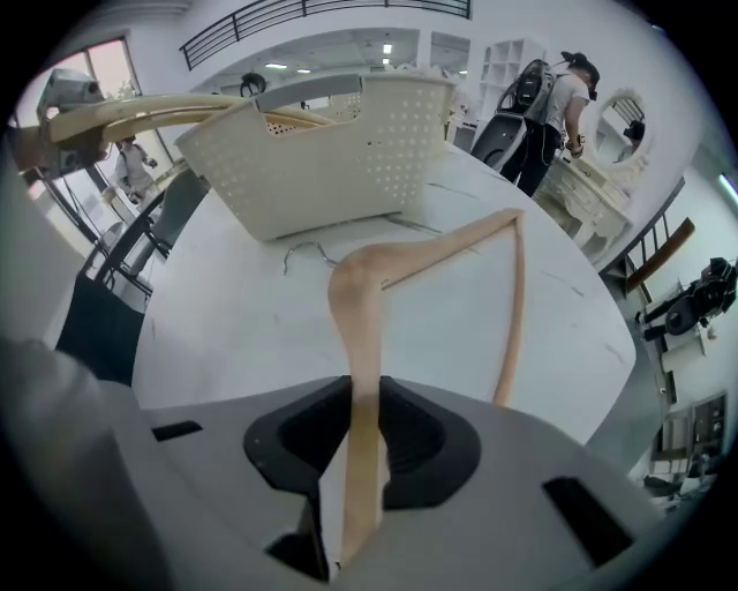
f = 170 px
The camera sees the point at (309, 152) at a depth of 11.6 centimetres.
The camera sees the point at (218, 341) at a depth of 13.9 centimetres.
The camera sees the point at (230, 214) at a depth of 25.8 centimetres.
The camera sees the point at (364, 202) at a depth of 17.7 centimetres.
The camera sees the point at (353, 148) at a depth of 12.1 centimetres.
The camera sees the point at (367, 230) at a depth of 19.6 centimetres.
